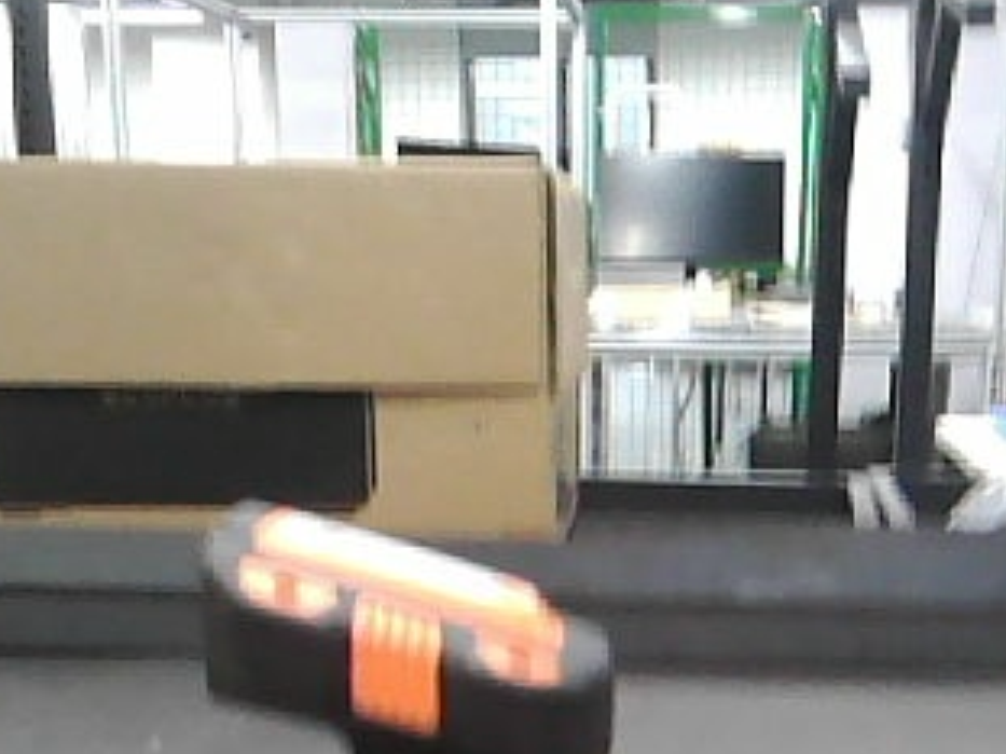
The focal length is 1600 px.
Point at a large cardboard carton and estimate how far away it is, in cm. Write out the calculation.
Position in the image: (63, 341)
Edge pixels: (173, 166), (173, 522)
Size in the image = 522 - 166 = 356 px
Real size ~ 21.6 cm
Distance = focal length * real size / size in the image = 1600 * 21.6 / 356 = 97.1 cm
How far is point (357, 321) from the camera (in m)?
0.970
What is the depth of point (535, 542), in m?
0.958
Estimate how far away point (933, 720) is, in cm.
86.2
